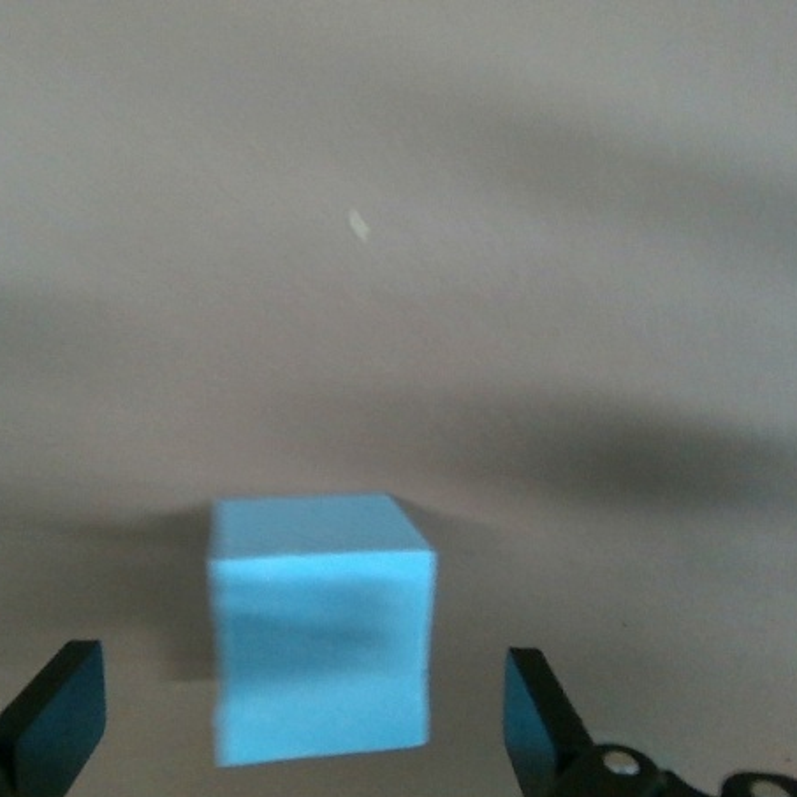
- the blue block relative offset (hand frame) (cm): 0.3 right, 0.8 up and 1.9 forward
